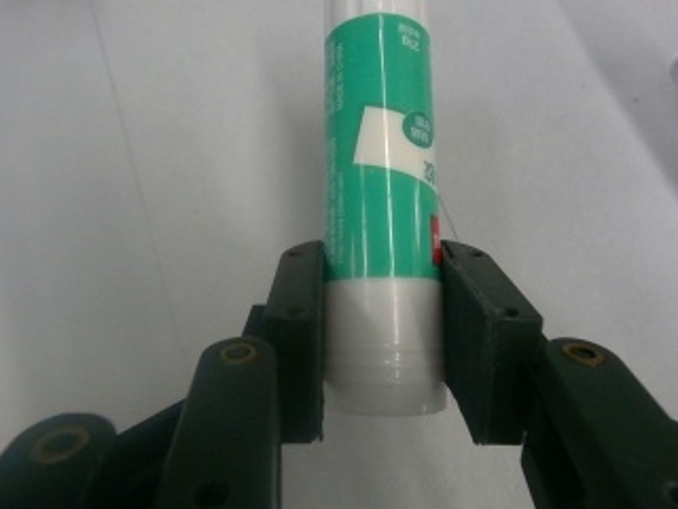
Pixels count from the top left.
Query: What's the depth of the surface at [162, 51] in this frame?
A. 7.4 cm
B. 16.2 cm
Result: B.
Query: What's the camera depth reading for the surface at [143, 367]?
A. 19.5 cm
B. 13.7 cm
Result: B.
Query: how much further back is the surface at [66, 130] compared to the surface at [340, 49]
A. 10.1 cm
B. 7.0 cm
C. 4.9 cm
Result: B.
Query: In this picture, how far from the camera is the surface at [123, 170]?
A. 85.2 cm
B. 47.9 cm
C. 15.2 cm
D. 27.0 cm
Result: C.
